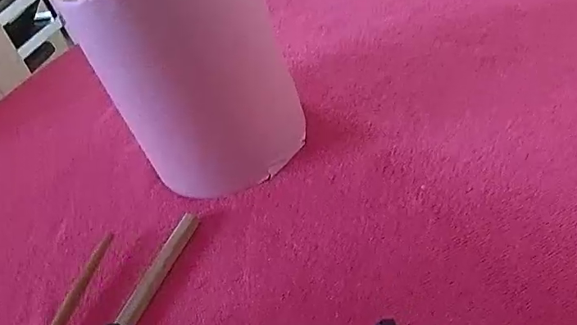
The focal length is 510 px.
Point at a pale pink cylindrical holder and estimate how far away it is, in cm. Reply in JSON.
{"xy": [181, 47], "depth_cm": 17.8}
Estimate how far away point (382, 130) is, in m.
0.230
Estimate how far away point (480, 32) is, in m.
0.259
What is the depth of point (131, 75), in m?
0.187
